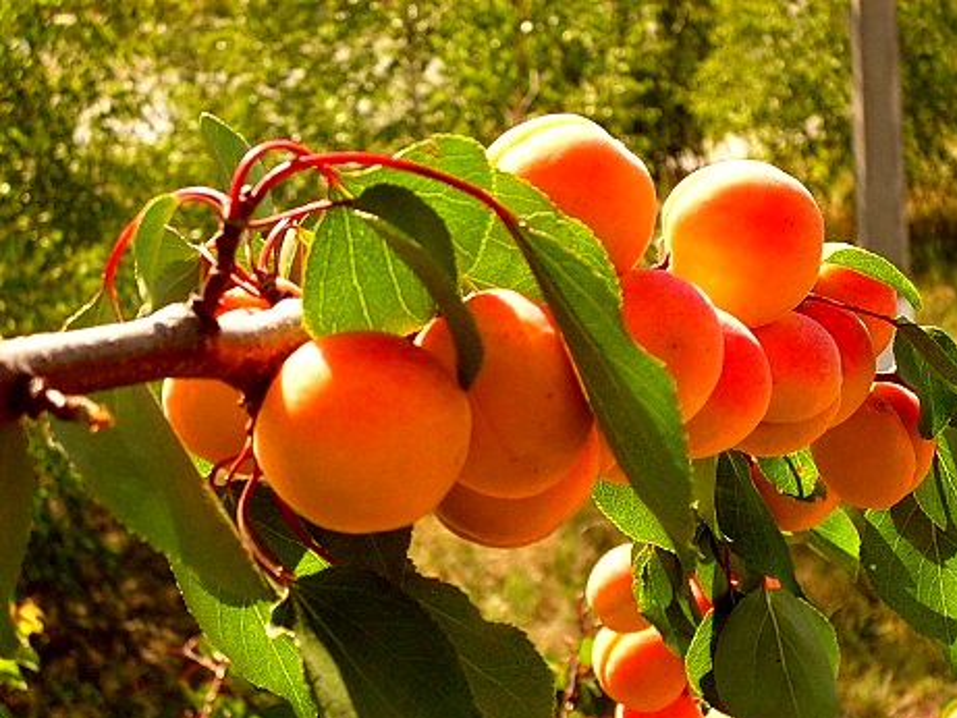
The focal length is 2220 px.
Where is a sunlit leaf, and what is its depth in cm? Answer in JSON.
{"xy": [779, 671], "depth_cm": 63.6}
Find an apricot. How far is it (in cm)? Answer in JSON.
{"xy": [362, 432], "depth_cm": 43.4}
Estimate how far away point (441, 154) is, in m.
0.479
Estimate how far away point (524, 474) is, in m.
0.461
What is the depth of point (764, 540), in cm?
65.6
